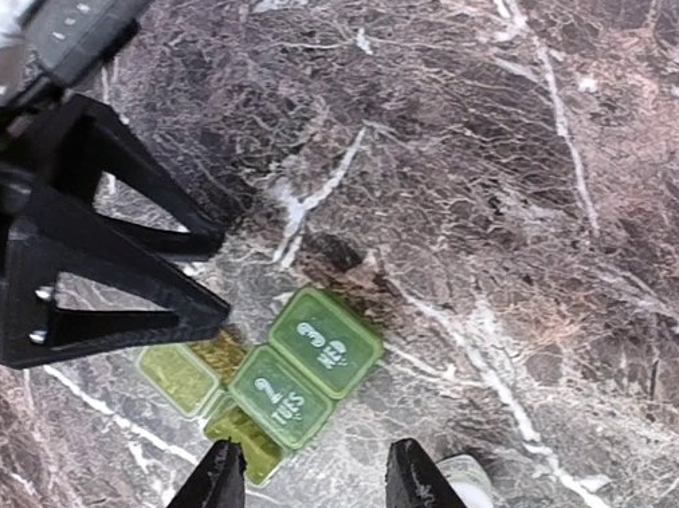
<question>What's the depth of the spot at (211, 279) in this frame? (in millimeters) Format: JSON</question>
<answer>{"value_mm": 214}</answer>
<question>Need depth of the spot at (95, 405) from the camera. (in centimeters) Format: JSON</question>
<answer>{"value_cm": 23.5}</answer>
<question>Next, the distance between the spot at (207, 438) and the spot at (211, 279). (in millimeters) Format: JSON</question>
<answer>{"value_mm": 81}</answer>
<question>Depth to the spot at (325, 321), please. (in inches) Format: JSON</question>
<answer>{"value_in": 6.7}</answer>
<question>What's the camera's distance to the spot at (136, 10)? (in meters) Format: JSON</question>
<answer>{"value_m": 0.098}</answer>
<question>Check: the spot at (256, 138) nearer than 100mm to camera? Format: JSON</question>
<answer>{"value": false}</answer>
